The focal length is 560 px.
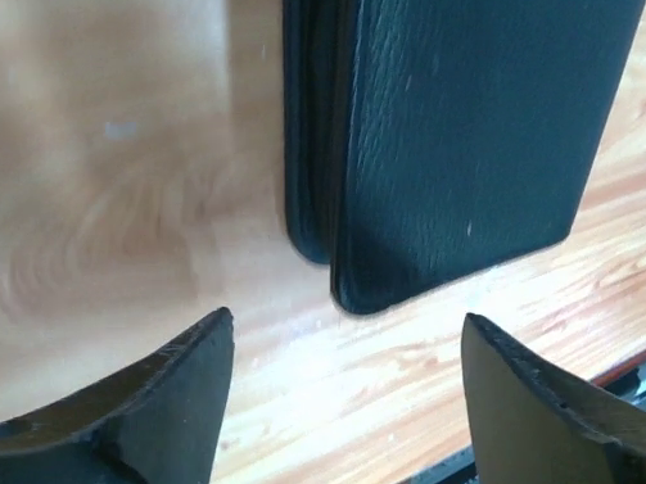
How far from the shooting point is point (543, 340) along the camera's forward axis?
0.840 feet

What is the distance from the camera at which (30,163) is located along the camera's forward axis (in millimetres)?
125

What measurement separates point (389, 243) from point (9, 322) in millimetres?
102

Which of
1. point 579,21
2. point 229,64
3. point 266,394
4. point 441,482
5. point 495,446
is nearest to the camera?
point 495,446

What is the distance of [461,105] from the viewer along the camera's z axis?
0.15m

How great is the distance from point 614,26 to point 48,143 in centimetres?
15.7

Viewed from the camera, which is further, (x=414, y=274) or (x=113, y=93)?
(x=414, y=274)

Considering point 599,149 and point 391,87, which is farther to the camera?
point 599,149

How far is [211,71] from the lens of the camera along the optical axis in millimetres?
132

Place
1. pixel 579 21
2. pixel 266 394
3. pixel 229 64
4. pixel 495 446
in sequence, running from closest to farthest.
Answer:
pixel 495 446 < pixel 229 64 < pixel 579 21 < pixel 266 394

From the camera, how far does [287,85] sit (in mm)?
141

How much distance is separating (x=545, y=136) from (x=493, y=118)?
0.02 meters

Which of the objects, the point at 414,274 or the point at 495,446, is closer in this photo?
the point at 495,446

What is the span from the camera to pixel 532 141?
0.17 m

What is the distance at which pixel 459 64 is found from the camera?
0.14 meters

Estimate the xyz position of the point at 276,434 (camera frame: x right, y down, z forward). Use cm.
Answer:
(-1.7, 7.1, 20.4)

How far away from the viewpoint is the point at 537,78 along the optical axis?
158mm

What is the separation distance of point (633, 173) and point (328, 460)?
0.567 feet

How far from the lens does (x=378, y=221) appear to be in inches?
6.15

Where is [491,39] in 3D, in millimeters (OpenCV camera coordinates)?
(44, -53, 144)

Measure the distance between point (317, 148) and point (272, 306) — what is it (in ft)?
0.17

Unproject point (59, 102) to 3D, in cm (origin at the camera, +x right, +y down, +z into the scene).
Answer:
(-5.6, -3.0, 12.2)
